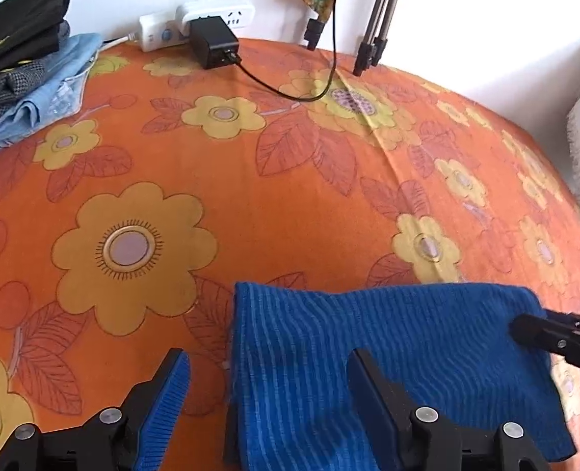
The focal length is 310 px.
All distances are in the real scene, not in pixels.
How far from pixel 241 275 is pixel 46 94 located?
8.69 inches

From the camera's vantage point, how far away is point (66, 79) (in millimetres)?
207

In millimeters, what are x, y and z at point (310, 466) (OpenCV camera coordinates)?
(10, 93, 102)

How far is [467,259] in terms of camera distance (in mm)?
233

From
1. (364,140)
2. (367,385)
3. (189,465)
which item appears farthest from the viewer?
(364,140)

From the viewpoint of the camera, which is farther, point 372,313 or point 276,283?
point 276,283

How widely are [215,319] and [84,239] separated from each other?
0.332 feet

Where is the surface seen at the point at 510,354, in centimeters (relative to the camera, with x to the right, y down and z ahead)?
(13.7, 6.7, 14.7)

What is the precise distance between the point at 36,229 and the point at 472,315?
0.288 meters

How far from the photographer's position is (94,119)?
0.785 feet

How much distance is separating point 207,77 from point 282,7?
0.198 metres

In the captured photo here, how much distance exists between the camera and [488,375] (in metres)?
0.135

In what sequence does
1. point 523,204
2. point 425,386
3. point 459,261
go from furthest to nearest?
point 523,204 > point 459,261 > point 425,386

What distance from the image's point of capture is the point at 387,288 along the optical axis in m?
0.164

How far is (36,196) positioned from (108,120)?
100 mm

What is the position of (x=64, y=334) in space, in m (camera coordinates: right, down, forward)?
(-0.122, 0.050, 0.131)

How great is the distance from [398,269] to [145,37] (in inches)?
15.78

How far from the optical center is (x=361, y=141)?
291mm

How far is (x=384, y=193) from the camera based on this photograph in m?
0.251

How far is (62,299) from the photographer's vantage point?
142 mm

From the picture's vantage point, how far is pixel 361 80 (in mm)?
394

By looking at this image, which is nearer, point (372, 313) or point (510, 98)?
point (372, 313)

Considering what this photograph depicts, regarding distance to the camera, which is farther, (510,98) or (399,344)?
(510,98)
